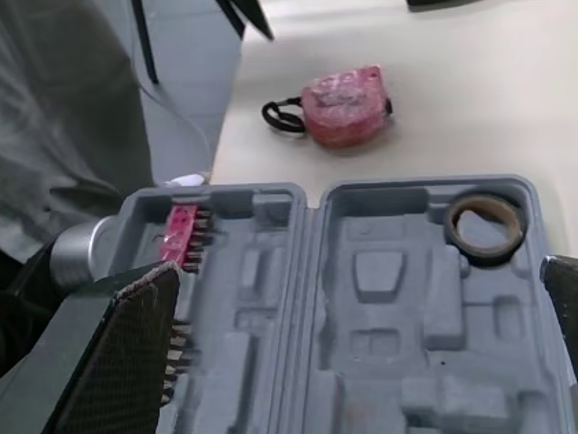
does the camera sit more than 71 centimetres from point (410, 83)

No.

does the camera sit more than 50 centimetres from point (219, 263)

No.

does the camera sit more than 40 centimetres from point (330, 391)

No.

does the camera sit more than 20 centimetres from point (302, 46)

Yes.

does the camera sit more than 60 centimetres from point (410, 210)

No.

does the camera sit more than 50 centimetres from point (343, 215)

No.

